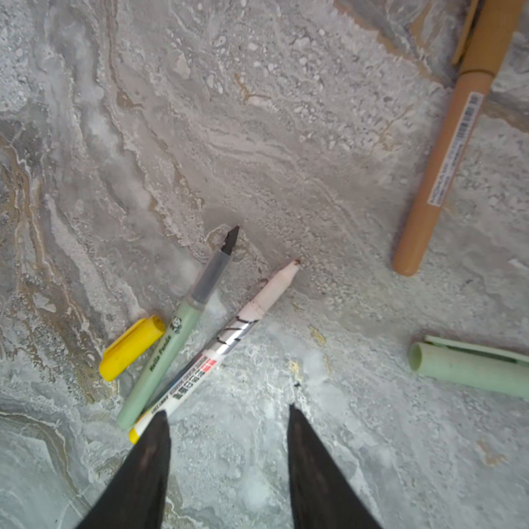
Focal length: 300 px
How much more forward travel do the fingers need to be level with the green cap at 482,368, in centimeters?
The green cap at 482,368: 3.4 centimeters.
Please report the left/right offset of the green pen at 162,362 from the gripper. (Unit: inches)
My estimate is 1.2 inches to the left.
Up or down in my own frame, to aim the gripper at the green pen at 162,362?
To aim directly at the green pen at 162,362, the end effector must shift, in its own frame, down.
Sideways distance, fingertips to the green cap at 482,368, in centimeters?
11.5 centimeters to the right to line up with the green cap at 482,368.
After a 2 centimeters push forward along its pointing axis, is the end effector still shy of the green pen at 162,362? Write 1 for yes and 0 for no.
1
